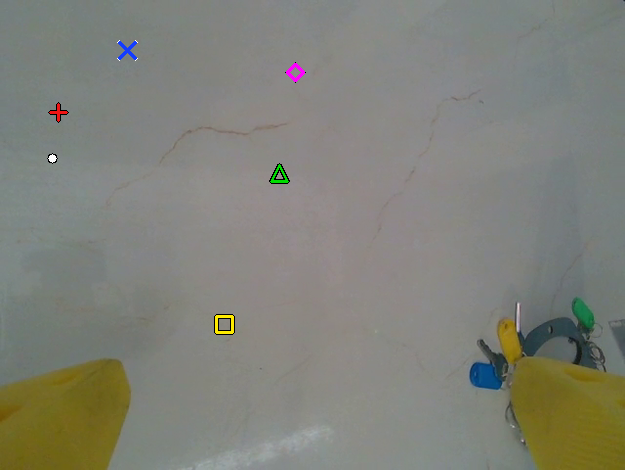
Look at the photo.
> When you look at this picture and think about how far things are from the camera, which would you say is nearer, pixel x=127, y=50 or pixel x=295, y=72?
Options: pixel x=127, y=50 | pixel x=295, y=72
pixel x=127, y=50
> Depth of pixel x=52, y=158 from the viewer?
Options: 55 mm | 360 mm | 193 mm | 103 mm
193 mm
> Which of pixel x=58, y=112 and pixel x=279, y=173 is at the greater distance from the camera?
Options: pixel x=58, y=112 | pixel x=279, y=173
pixel x=279, y=173
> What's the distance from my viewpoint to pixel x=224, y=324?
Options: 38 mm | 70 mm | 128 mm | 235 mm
235 mm
